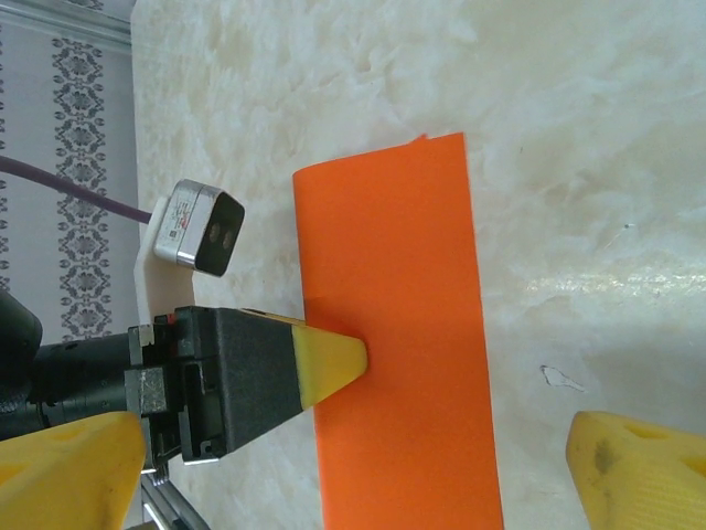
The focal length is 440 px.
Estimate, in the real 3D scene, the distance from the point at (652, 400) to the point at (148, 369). about 0.183 meters
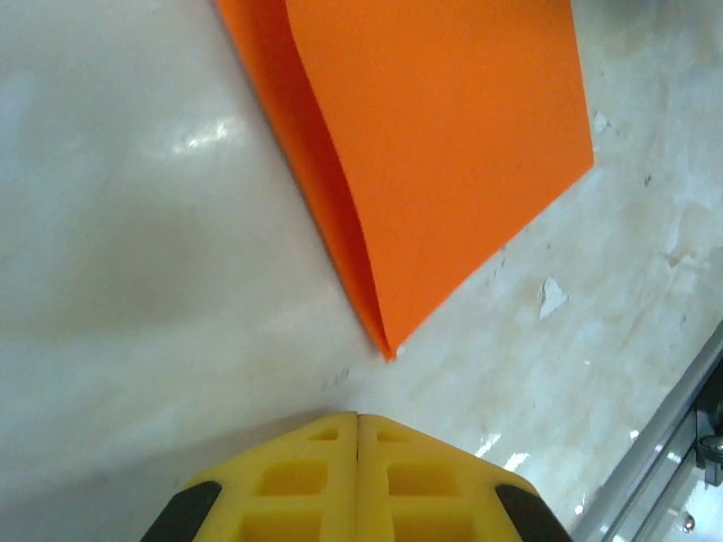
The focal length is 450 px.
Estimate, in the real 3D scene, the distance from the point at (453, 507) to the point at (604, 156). about 0.129 meters
